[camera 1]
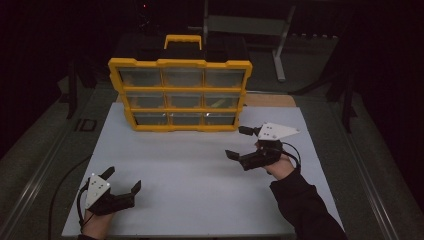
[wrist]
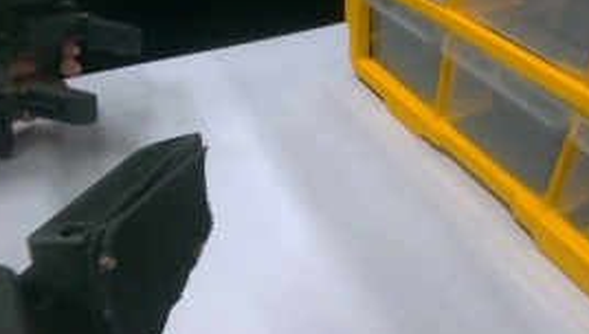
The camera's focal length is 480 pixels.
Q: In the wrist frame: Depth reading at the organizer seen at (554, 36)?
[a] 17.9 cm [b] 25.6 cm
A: [b]
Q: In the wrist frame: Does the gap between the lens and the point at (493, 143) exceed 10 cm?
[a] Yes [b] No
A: [a]
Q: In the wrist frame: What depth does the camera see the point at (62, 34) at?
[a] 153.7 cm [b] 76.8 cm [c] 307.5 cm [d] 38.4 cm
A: [d]
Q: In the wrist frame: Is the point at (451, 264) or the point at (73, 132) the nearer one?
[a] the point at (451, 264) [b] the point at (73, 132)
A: [a]
